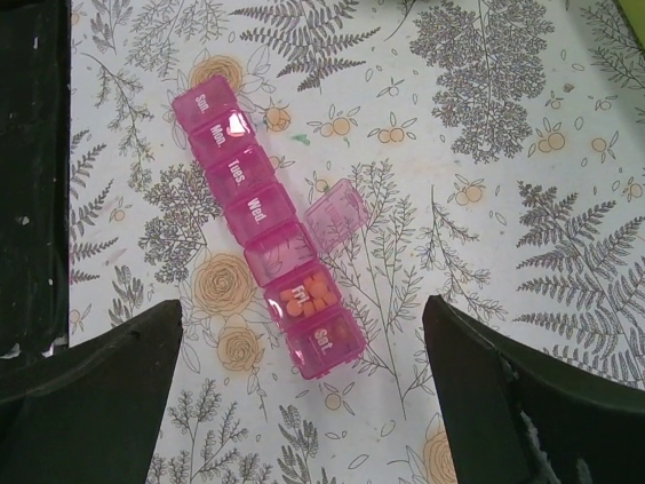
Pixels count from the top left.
### How much larger is the depth of pixel (x=482, y=103) than that of pixel (x=606, y=373)?
About 4.6 centimeters.

### How much deeper does pixel (x=292, y=96) sit in the image than pixel (x=356, y=370)?
About 4.8 centimeters.

### For this image, determine the depth of pixel (x=64, y=415).
About 7.6 centimeters.

### What's the distance from my viewpoint to pixel (x=304, y=25)?
About 32.0 centimeters.

